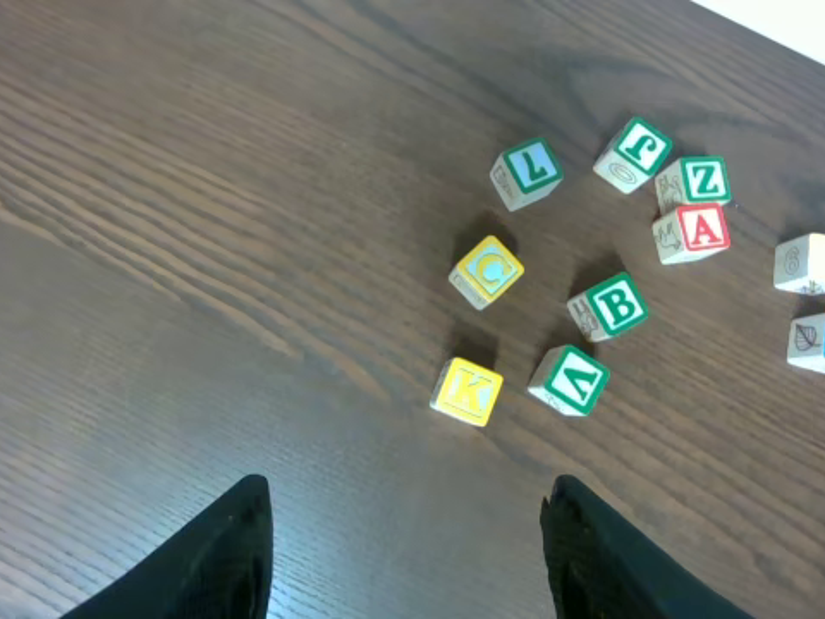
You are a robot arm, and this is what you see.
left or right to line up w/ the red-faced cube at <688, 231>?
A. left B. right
B

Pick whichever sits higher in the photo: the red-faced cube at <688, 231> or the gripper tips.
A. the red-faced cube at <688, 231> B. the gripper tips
A

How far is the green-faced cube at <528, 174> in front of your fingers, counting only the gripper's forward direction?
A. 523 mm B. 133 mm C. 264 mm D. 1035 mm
C

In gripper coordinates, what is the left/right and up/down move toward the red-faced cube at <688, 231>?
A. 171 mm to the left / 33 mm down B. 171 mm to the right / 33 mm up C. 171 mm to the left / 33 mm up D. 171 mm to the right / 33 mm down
D

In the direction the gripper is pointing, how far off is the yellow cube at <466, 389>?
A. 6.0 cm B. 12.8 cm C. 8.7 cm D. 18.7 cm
D

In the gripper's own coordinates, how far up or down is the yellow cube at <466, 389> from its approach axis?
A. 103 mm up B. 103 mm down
B

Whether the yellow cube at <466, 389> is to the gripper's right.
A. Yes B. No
A

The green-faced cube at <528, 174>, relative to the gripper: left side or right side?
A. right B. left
A

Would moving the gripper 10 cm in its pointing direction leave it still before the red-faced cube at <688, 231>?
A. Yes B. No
A

